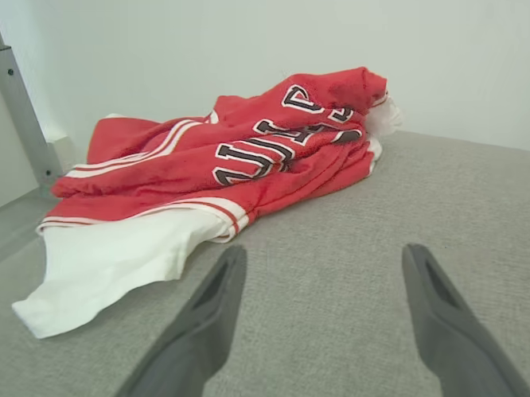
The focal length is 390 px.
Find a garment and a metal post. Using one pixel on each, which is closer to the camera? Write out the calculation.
Garment: pixel (214, 165), depth ≈ 29.8 cm
Metal post: pixel (18, 114), depth ≈ 79.0 cm
Depths: 29.8 < 79.0
Closer to the camera: garment
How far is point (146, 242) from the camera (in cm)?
25.9
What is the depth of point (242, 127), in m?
0.313
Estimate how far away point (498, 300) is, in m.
0.243
